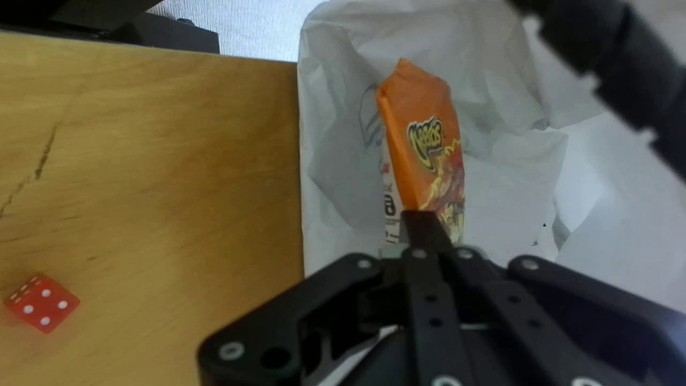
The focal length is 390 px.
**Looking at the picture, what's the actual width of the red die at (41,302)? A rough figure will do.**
0.02 metres

